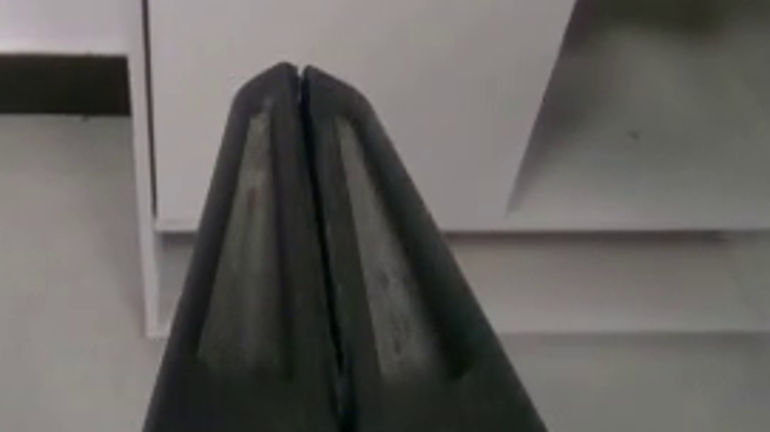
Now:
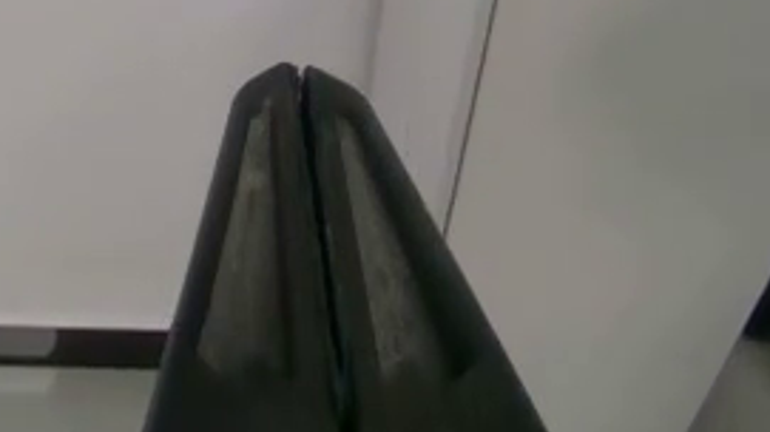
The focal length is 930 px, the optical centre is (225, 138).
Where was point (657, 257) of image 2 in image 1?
out of view
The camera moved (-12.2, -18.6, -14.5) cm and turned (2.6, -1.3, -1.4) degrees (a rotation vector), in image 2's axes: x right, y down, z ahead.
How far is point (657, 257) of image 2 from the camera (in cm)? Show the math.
Match in image 1: out of view, so can't triangulate
Estimated depth ≈ 46.0 cm
